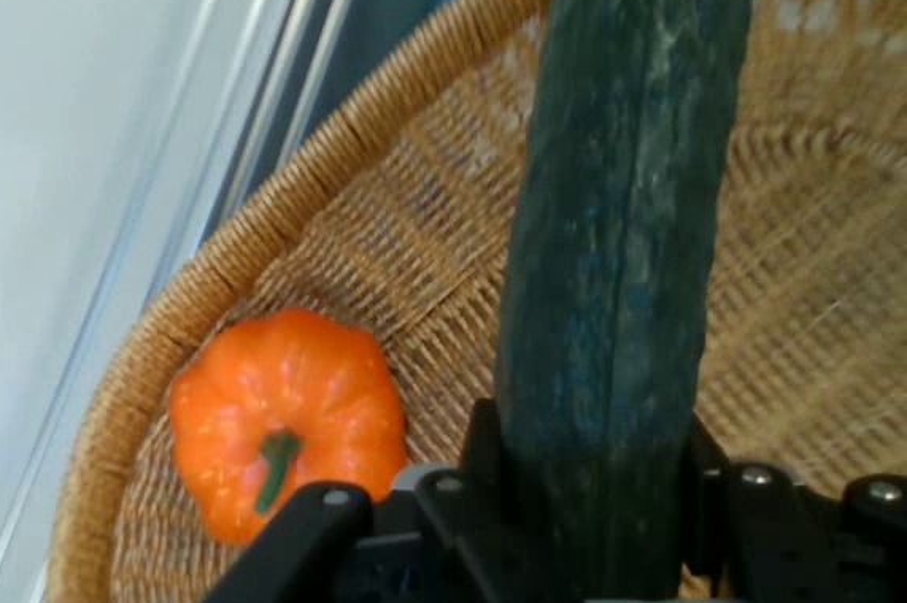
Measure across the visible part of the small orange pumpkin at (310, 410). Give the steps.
Actual span ≈ 7.6 cm
Opposite edges: (174, 456), (394, 382)
Span in pixels = √((394 - 174)² + (456 - 382)²) = 232 px
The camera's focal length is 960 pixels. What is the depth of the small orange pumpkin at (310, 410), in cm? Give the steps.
Depth = focal length × actual span / span in pixels = 960 × 7.6 / 232 = 31.4 cm
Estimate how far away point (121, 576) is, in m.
0.331
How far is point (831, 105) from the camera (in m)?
0.309
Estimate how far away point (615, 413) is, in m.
0.141
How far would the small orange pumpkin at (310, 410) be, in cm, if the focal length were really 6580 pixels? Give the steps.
Depth = focal length × actual span / span in pixels = 6580 × 7.6 / 232 = 215.6 cm
